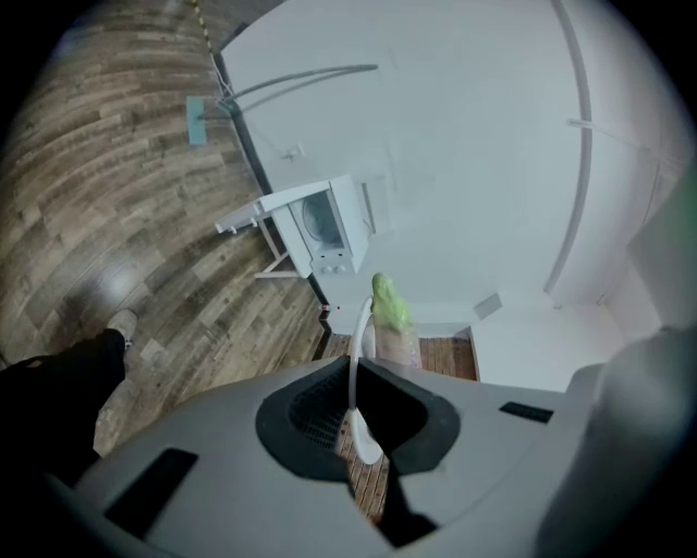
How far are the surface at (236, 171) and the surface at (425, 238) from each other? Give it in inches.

50.4 inches

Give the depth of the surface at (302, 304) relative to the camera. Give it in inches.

55.9 inches

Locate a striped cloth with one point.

Striped cloth not visible

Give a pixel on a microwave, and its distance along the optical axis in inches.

(327, 223), 35.5 inches

